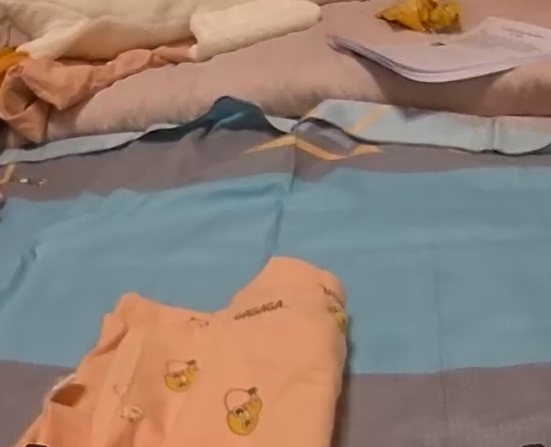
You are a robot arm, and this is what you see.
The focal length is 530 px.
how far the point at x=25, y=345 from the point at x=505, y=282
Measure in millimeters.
About 371 millimeters.

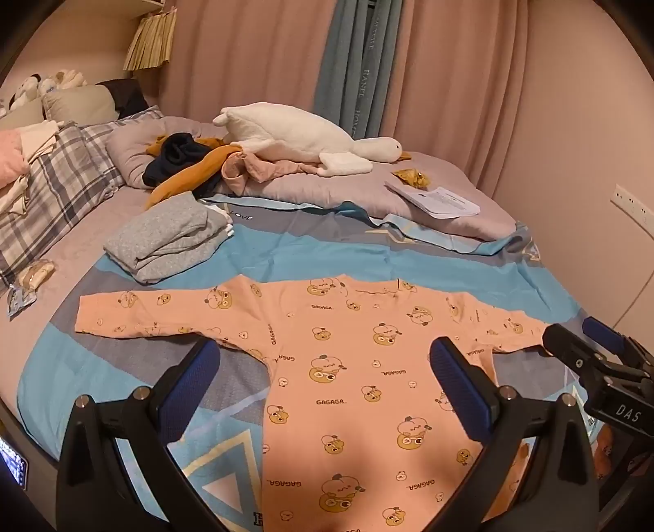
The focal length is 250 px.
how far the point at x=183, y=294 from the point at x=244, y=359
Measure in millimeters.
About 164 millimeters.

